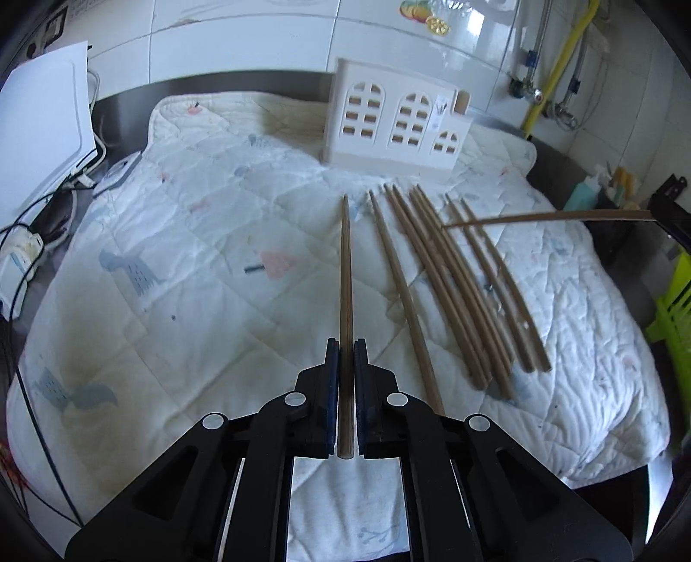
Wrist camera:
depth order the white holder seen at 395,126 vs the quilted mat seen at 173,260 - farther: The white holder.
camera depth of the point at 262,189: 25.5 cm.
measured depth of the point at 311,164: 31.2 cm.
